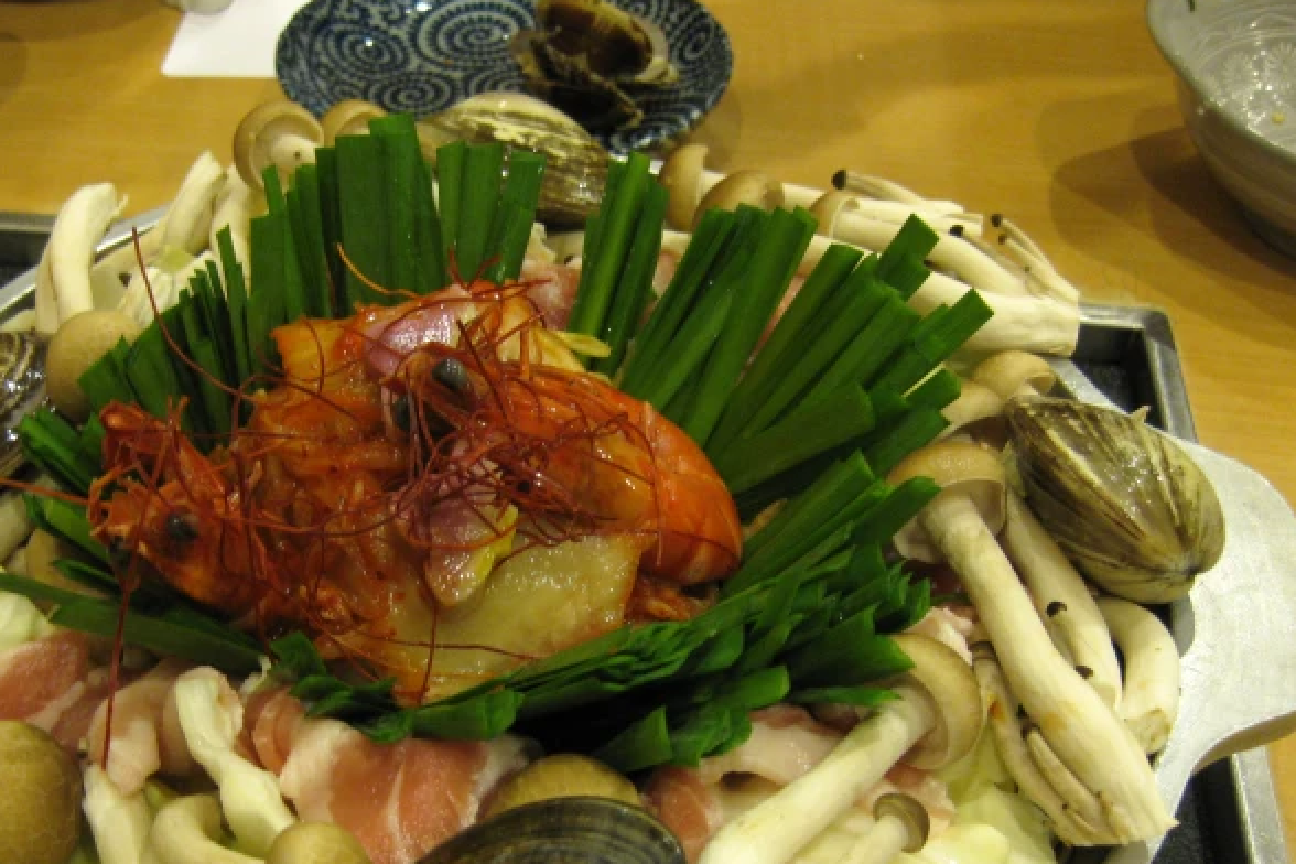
1. How much distance separates the camera from the mushroom stalk bundle at <876, 225>?
A: 18.9cm
B: 35.7cm
C: 10.0cm
B
